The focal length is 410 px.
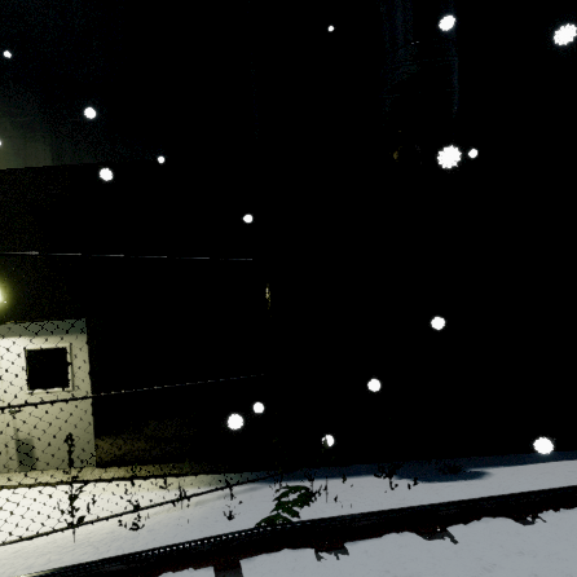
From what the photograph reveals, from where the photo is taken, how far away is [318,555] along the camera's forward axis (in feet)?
10.0

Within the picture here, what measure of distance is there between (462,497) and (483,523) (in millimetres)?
580

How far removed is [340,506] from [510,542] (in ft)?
4.98

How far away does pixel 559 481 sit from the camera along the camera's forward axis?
435 centimetres

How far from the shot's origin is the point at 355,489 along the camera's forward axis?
4559 millimetres

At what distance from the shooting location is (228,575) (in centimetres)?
285

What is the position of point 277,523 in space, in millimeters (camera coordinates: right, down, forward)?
(-95, 2004, 3292)

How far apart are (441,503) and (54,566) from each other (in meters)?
3.35

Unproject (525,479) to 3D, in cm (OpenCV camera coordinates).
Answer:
(265, 215, 449)

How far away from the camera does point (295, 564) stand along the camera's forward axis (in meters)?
2.95

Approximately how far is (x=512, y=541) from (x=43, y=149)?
816cm

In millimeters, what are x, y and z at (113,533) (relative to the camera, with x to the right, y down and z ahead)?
(-1742, 2442, 3778)

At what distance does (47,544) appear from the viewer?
3632 mm

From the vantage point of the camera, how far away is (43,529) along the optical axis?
171 inches

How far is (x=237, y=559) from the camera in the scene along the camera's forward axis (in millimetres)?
2996

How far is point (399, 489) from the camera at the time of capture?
439cm

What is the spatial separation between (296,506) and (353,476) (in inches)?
77.0

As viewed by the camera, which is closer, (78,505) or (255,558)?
(255,558)

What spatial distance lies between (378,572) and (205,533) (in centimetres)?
159
